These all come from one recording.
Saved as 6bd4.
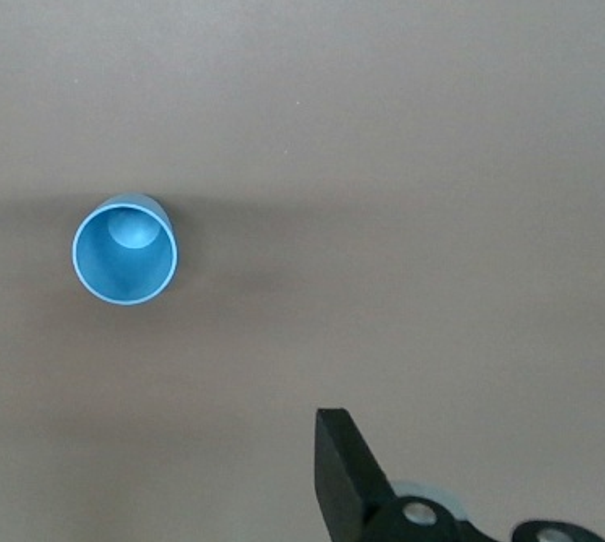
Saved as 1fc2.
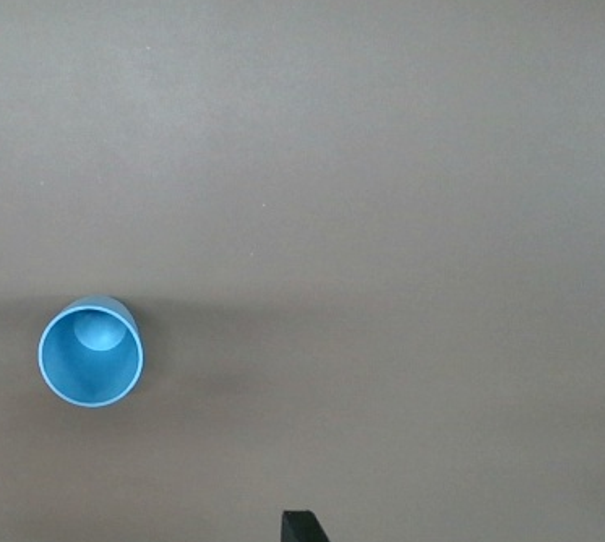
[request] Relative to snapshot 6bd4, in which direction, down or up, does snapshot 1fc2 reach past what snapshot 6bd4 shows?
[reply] Up.
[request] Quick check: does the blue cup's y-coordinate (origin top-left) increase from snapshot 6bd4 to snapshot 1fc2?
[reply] Yes.
